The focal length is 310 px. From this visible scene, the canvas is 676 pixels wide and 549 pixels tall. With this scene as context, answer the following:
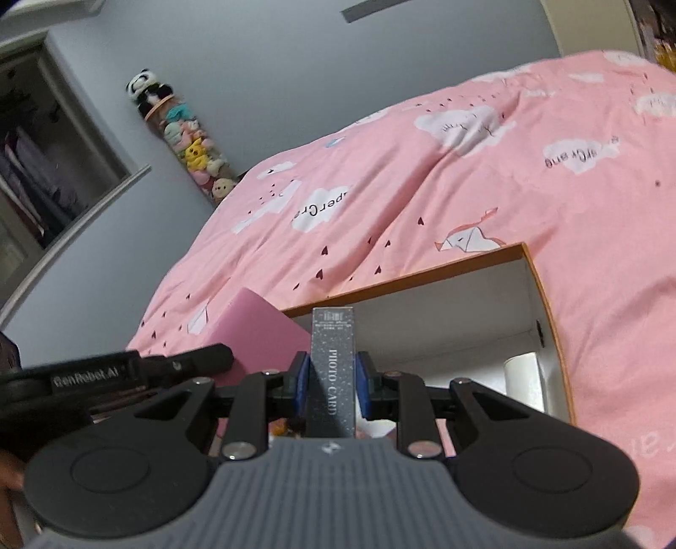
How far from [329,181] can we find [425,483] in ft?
2.04

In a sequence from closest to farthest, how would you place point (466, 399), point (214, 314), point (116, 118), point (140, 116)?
point (466, 399), point (214, 314), point (116, 118), point (140, 116)

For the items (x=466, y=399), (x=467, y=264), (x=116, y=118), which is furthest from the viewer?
(x=116, y=118)

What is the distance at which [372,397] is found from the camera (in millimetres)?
96

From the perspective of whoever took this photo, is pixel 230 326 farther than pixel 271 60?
No

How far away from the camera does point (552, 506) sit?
0.109 feet

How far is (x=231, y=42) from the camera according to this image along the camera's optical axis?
1481 millimetres

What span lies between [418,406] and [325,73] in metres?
2.01

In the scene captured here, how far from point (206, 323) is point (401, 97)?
176.4cm

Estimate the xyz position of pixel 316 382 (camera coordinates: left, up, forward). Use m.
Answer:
(0.007, -0.043, 0.133)

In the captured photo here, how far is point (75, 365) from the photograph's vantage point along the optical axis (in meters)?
0.10

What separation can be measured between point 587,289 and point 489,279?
100mm

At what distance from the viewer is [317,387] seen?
0.433 feet

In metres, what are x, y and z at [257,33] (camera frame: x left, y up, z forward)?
(0.463, 1.537, 1.443)

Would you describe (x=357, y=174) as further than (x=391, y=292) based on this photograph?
Yes

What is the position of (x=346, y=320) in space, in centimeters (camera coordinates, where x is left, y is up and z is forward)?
(-0.7, -1.8, 15.5)

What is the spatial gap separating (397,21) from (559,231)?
5.808 feet

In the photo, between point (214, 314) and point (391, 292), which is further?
point (214, 314)

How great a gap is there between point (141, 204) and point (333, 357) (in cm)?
194.0

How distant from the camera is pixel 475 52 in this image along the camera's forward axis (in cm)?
134.3

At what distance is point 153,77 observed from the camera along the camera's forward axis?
156.6 centimetres

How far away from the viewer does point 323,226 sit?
53.7 cm

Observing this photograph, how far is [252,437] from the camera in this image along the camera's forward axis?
61 mm
